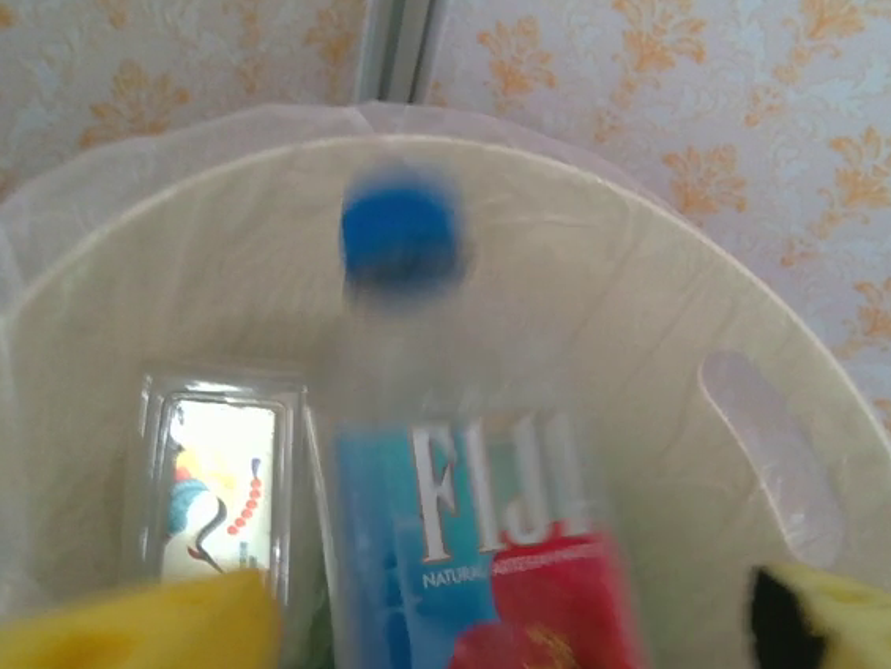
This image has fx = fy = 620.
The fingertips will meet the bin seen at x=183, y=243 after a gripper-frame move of 9.5 cm to the left, 2.6 cm up and 10.8 cm forward.
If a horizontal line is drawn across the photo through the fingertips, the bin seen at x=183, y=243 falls above it.
